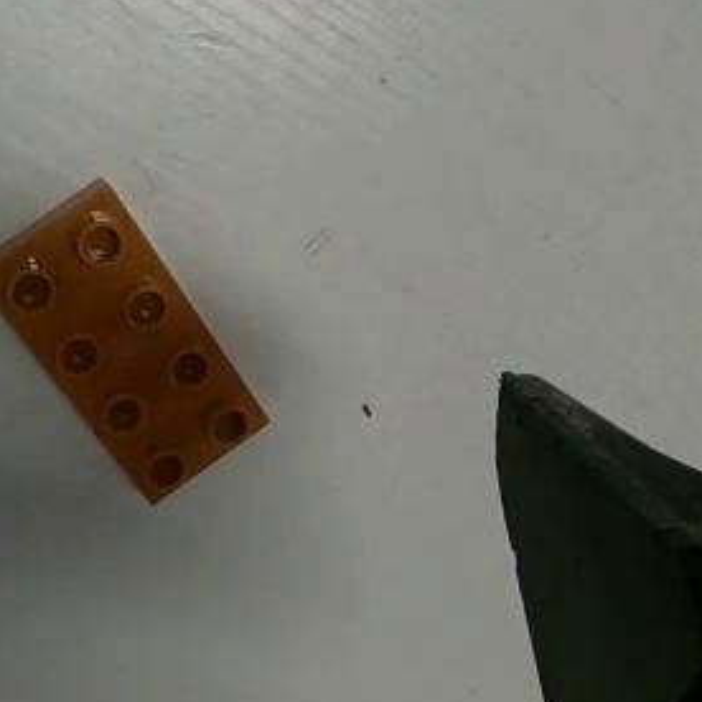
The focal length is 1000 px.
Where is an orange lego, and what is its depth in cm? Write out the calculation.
Location: (80, 283)
Edge pixels: (61, 386), (186, 299)
Span in the image = √((186 - 61)² + (386 - 299)²) = 152 px
Actual span ≈ 3.0 cm
Distance from the camera = focal length · actual span / span in the image = 1000 · 3.0 / 152 = 19.7 cm
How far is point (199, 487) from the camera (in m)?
0.226
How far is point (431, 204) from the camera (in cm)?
22.4
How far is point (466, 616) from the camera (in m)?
0.261
